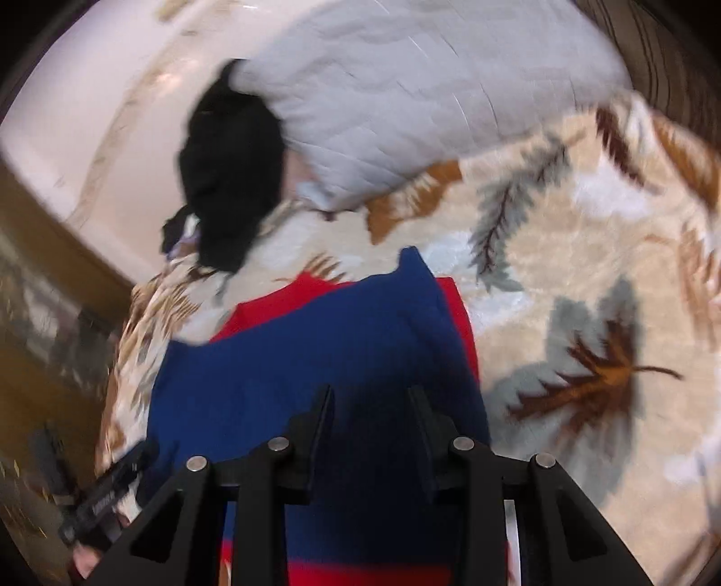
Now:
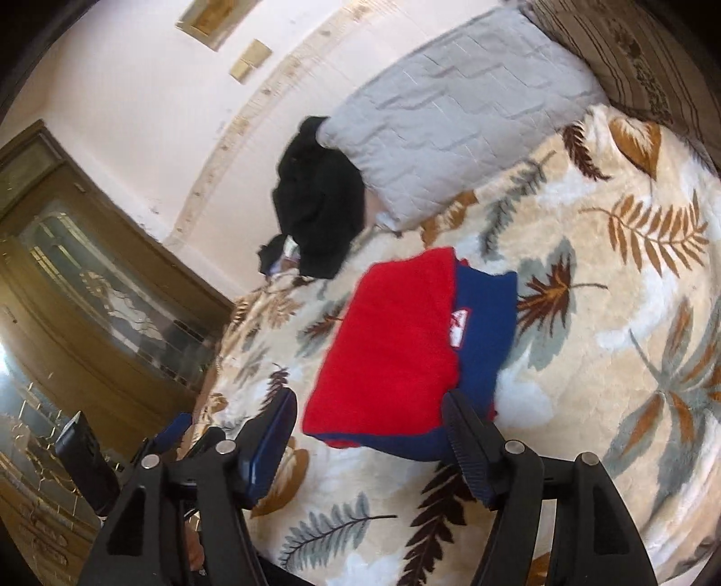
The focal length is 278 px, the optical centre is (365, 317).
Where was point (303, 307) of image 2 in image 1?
[198, 312]
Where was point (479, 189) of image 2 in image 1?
[468, 161]
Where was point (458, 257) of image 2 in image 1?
[436, 271]
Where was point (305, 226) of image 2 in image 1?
[206, 199]
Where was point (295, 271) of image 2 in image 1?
[194, 257]
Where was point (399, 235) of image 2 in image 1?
[330, 216]
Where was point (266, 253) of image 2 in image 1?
[171, 229]
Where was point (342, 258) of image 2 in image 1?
[248, 245]
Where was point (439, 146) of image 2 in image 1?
[410, 91]
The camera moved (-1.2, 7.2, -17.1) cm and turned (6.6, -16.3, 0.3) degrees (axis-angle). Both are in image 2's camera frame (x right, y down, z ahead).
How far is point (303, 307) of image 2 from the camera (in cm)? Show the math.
Match in image 1: (198, 312)
Lens distortion: too large to triangulate
Depth by eye ≈ 65.2 cm
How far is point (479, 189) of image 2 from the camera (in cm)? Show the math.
Match in image 1: (468, 161)
Lens distortion: too large to triangulate
Depth by eye ≈ 39.9 cm
